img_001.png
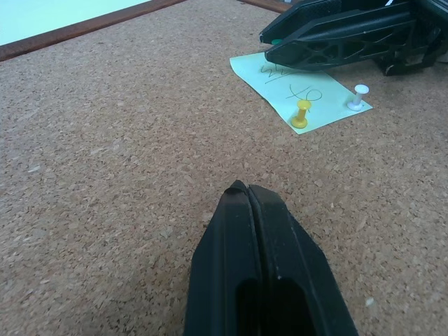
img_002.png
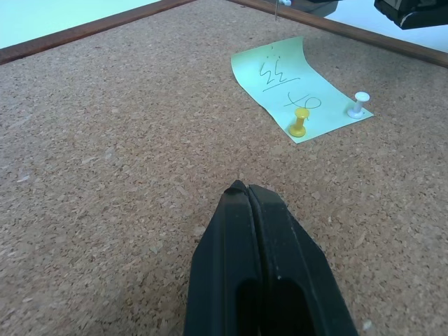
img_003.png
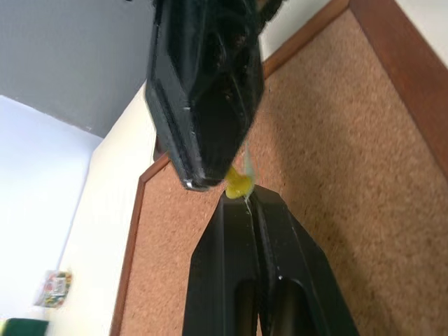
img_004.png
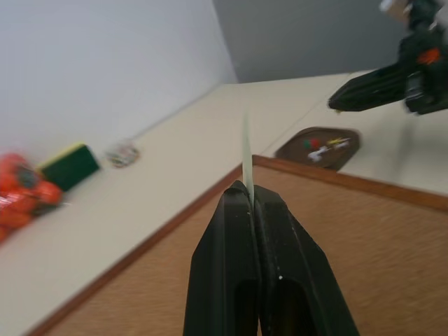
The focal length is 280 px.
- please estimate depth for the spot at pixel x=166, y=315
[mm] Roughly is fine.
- roughly 209 mm
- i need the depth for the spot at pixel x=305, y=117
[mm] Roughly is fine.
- roughly 454 mm
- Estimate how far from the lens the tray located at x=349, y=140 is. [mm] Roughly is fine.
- roughly 340 mm
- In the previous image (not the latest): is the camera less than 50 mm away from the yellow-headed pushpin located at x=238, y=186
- no
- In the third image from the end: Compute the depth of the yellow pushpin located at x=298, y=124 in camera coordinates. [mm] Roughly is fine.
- roughly 129 mm
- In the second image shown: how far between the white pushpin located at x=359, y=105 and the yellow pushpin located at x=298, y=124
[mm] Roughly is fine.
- roughly 36 mm
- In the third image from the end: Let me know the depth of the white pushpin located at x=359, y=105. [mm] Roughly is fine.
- roughly 137 mm
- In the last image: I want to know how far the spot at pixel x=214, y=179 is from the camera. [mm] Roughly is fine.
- roughly 382 mm
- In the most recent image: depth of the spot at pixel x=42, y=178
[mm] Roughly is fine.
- roughly 517 mm
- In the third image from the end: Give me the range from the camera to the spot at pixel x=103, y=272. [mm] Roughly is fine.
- roughly 87 mm
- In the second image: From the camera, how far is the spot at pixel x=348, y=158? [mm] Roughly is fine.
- roughly 122 mm
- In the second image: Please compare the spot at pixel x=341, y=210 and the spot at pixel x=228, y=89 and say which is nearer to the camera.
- the spot at pixel x=341, y=210
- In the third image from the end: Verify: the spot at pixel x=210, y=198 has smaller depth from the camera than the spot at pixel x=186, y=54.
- yes
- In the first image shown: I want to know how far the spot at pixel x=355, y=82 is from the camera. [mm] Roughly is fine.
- roughly 164 mm
